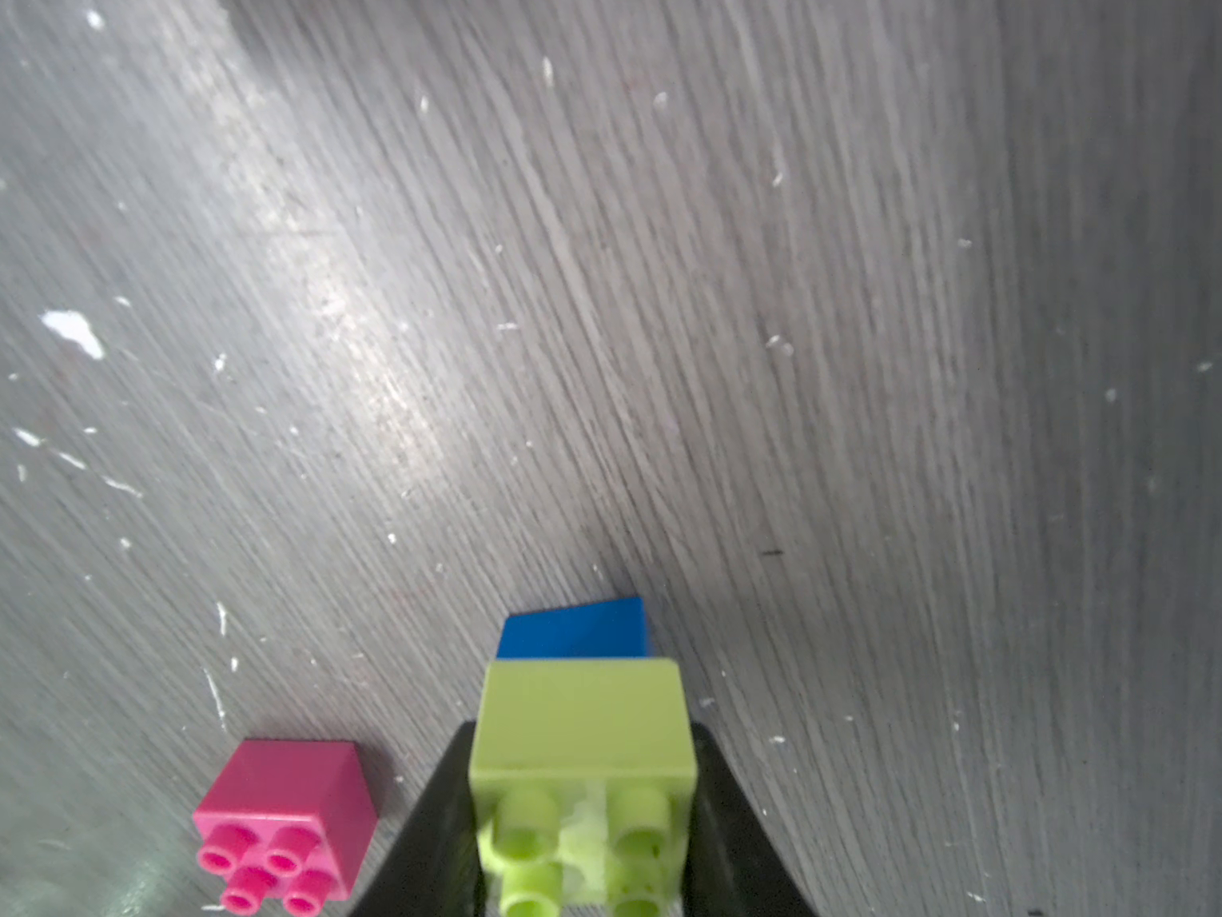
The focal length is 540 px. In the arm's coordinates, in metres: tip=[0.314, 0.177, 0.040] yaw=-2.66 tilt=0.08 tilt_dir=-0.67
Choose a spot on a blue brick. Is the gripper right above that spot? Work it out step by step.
Blue brick: pixel (601, 630)
Where the gripper would land: (600, 750)
Gap right in the picture ≈ -0.001 m
Gap up in the picture ≈ 0.005 m
Picture right, in the arm's axes = (cos(yaw), sin(yaw)) = (cos(-2.66), sin(-2.66)) = (-0.886, -0.463)
Picture up, in the arm's axes = (-sin(yaw), cos(yaw)) = (0.463, -0.886)
Move = gap right * picture right + gap up * picture up = -0.001 * (-0.886, -0.463) + 0.005 * (0.463, -0.886) = (0.003, -0.004) m
Goal = tip + move = (0.314, 0.177) + (0.003, -0.004) = (0.317, 0.173) m
Distance to move = sqrt(0.003^2 + (-0.004)^2) = 0.005 m
Lined up (within 0.02 m)? 0.005 < 0.02, so yes
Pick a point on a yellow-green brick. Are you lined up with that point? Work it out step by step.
Yellow-green brick: pixel (585, 750)
Where the gripper would land: (600, 750)
Gap right in the picture ≈ -0.001 m
Gap up in the picture ≈ 0.013 m
Picture right, in the arm's axes = (cos(yaw), sin(yaw)) = (cos(-2.66), sin(-2.66)) = (-0.886, -0.463)
Picture up, in the arm's axes = (-sin(yaw), cos(yaw)) = (0.463, -0.886)
Move = gap right * picture right + gap up * picture up = -0.001 * (-0.886, -0.463) + 0.013 * (0.463, -0.886) = (0.007, -0.011) m
Goal = tip + move = (0.314, 0.177) + (0.007, -0.011) = (0.321, 0.166) m
Distance to move = sqrt(0.007^2 + (-0.011)^2) = 0.013 m
Lined up (within 0.02 m)? 0.013 < 0.02, so yes
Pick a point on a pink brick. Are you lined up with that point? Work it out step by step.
Pink brick: pixel (286, 816)
Where the gripper would land: (600, 750)
Gap right in the picture ≈ -0.074 m
Gap up in the picture ≈ -0.043 m
Picture right, in the arm's axes = (cos(yaw), sin(yaw)) = (cos(-2.66), sin(-2.66)) = (-0.886, -0.463)
Picture up, in the arm's axes = (-sin(yaw), cos(yaw)) = (0.463, -0.886)
Move = gap right * picture right + gap up * picture up = -0.074 * (-0.886, -0.463) + (-0.043) * (0.463, -0.886) = (0.046, 0.072) m
Goal = tip + move = (0.314, 0.177) + (0.046, 0.072) = (0.360, 0.249) m
Distance to move = sqrt(0.046^2 + 0.072^2) = 0.085 m
Lined up (within 0.02 m)? 0.085 >= 0.02, so no
